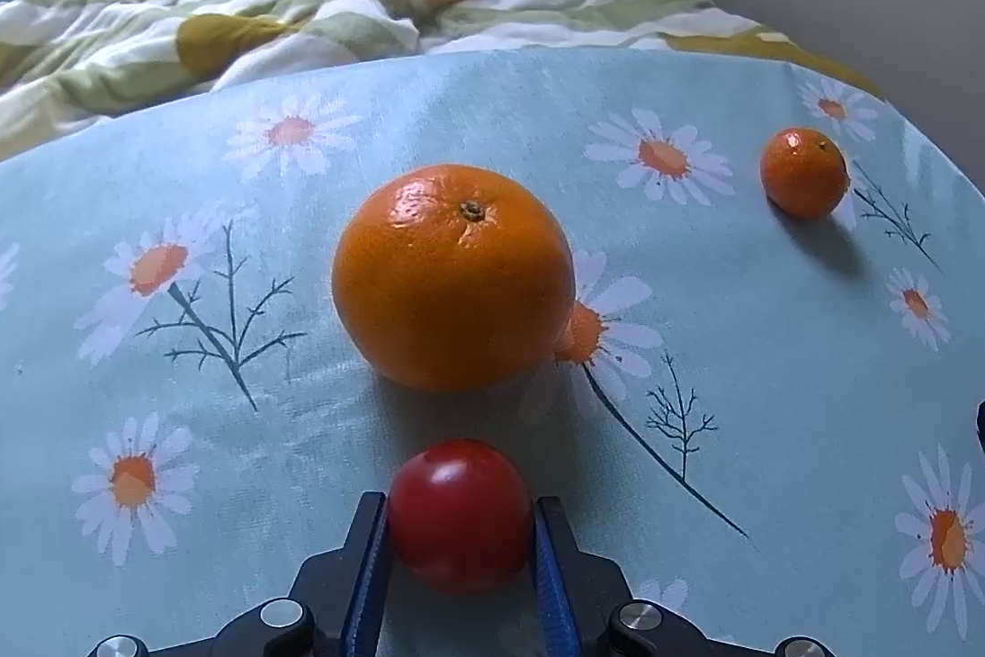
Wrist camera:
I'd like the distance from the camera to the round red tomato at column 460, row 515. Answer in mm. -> about 103 mm
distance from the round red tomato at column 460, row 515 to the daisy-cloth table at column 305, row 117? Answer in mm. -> about 172 mm
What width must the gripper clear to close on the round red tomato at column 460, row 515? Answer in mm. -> about 29 mm
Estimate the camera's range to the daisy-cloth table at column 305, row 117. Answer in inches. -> about 7.9 in
